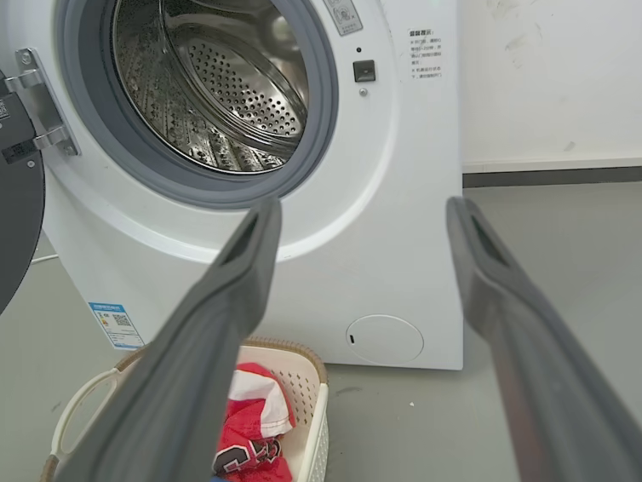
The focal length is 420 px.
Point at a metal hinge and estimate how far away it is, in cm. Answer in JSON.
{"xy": [28, 84], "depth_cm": 50.6}
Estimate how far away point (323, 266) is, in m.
0.57
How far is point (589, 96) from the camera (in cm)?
99.5
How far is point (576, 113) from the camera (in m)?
1.02
